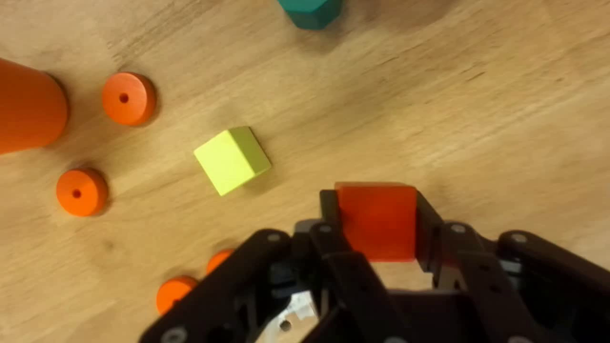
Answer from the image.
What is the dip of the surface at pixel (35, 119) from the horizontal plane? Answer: approx. 81°
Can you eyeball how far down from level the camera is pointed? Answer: approx. 78°
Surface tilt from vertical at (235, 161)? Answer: approx. 89°
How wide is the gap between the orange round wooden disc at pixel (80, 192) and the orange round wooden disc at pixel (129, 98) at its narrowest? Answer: approx. 1.7 inches
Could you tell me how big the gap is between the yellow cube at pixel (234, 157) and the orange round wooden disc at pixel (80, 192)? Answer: approx. 3.5 inches
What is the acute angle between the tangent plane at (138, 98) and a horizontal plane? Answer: approx. 1°
